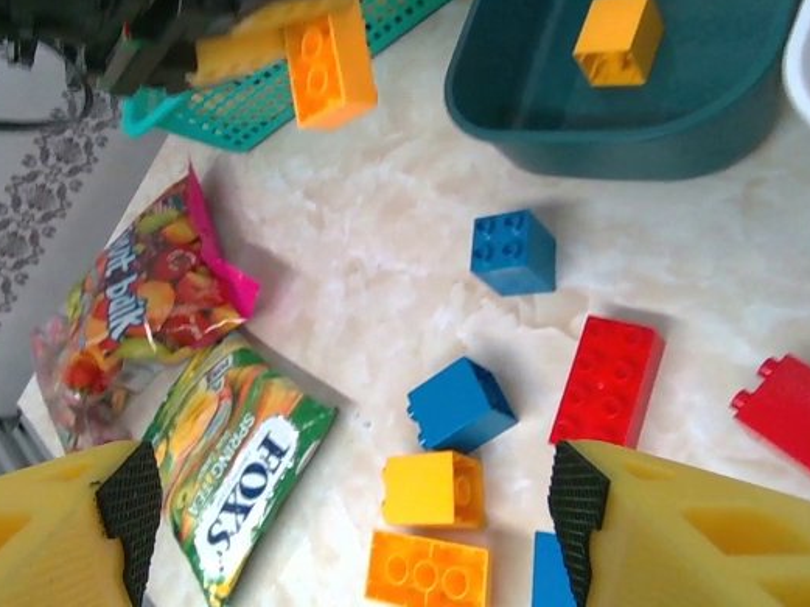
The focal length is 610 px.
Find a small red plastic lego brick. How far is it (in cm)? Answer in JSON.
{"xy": [617, 358], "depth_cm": 27.3}
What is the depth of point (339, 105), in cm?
24.7
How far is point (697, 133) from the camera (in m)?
0.256
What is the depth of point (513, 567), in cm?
28.1
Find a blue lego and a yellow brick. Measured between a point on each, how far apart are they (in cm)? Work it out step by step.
Blue lego: pixel (457, 408), depth ≈ 29.8 cm
Yellow brick: pixel (617, 45), depth ≈ 32.5 cm
Gap in the image plane ≈ 20.7 cm
Depth gap = 32.5 - 29.8 = 2.7 cm
Straight-line distance = √(gap in the image plane² + depth gap²) = √(20.7² + 2.7²) = 20.9 cm
